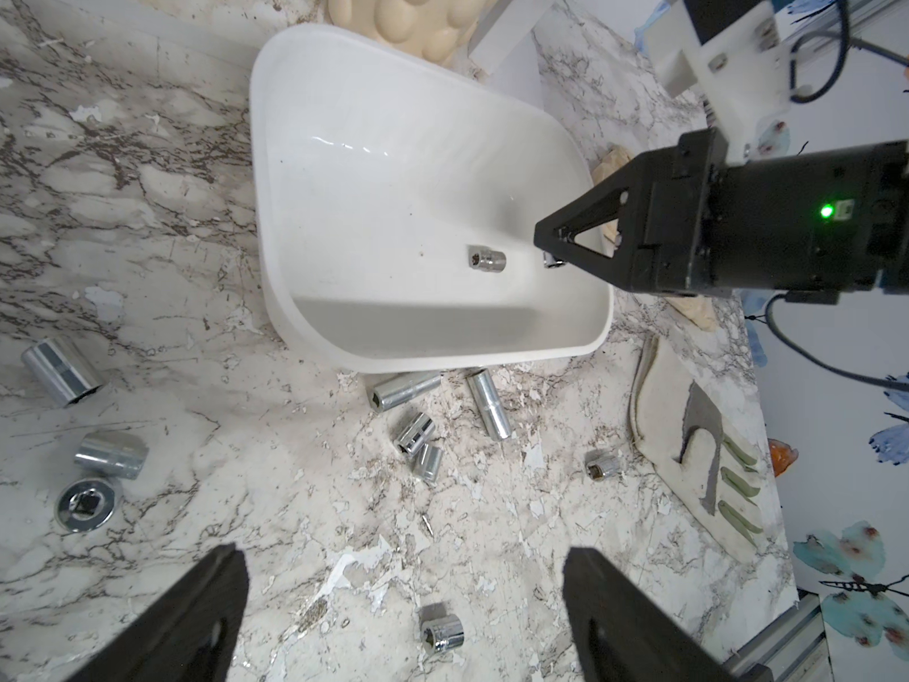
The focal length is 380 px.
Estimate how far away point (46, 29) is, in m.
0.186
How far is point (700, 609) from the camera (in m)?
0.386
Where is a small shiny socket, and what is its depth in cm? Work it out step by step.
Pixel: (112, 453)
Edges: (104, 474), (118, 431)
Size in pixels = sqrt((118 - 104)^2 + (474 - 431)^2) = 45 px
Physical size: about 1.9 cm
Distance = focal length * physical size / size in pixels = 380 * 1.9 / 45 = 16.0 cm
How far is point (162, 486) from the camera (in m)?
0.181
